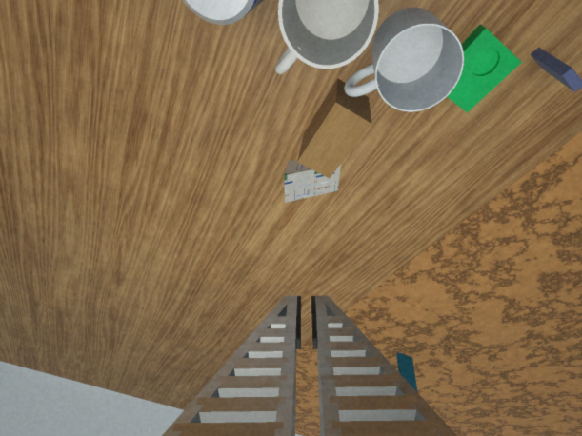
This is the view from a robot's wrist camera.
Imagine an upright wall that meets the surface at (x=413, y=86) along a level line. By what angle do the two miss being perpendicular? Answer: 88 deg
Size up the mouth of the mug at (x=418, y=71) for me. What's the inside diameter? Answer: 7.6 centimetres
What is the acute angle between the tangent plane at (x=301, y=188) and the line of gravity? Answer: 63 deg
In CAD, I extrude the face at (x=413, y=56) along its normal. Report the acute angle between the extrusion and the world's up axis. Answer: 0 deg
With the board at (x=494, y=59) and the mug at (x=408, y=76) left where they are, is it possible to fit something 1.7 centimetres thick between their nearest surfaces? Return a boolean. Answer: false
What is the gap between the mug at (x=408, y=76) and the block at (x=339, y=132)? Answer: 0.6 centimetres
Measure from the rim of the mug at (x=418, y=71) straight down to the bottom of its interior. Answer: 7.6 centimetres
